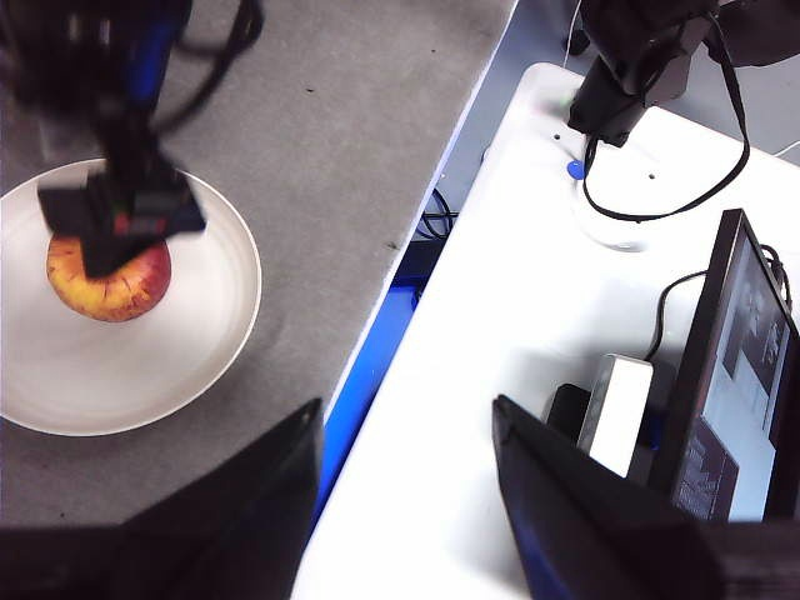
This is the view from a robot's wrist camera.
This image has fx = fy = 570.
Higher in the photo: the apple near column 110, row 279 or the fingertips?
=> the apple near column 110, row 279
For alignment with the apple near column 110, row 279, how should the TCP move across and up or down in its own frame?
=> 18.3 cm to the left and 3.9 cm down
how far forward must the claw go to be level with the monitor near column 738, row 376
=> approx. 18.7 cm
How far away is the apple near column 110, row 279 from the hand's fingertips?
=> approx. 28.7 cm
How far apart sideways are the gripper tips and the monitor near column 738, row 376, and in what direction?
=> 19.5 cm to the right
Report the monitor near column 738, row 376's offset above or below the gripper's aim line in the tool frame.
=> 8.9 cm down
